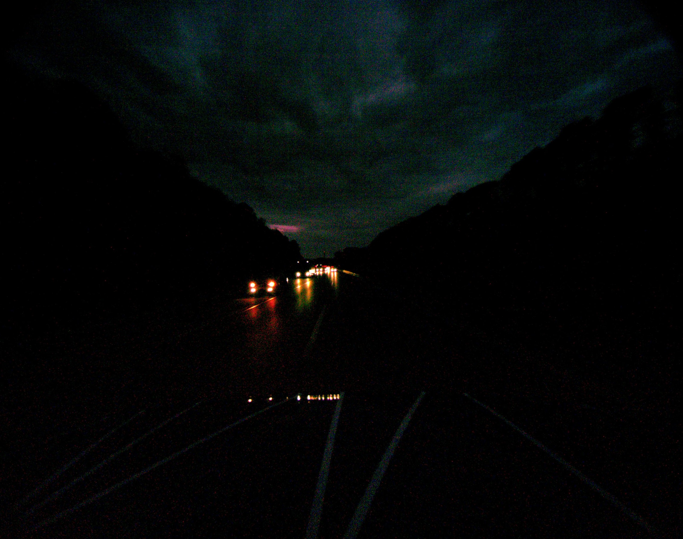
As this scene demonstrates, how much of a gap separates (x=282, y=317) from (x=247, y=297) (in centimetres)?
849

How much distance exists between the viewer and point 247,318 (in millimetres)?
8686

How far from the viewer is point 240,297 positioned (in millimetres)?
15563

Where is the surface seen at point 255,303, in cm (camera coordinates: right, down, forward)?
(-465, 166, 1272)

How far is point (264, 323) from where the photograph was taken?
25.4 feet

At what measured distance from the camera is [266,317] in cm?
874

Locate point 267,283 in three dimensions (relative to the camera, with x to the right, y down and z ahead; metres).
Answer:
(-5.05, 0.78, 16.00)

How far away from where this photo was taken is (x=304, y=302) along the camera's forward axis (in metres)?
12.5

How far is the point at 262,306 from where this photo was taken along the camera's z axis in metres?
11.6

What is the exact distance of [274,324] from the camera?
752cm

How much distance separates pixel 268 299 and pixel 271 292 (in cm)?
181

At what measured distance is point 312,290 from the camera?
1942cm

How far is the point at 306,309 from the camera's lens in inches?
401

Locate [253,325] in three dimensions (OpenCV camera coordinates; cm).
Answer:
(-277, 167, 743)
